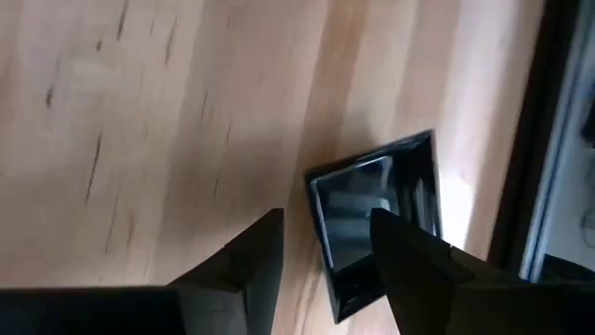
What's the distance to the spot at [323, 233] from the camera position?

11.4cm

How far from the camera would you say the spot at [150, 246] is?

9.6cm

Do you think the spot at [355, 180] or the spot at [516, 181] is closer to the camera?

the spot at [355, 180]

What's the camera-distance offset of the spot at [562, 123] beyond the spot at [252, 188]?

5.9cm

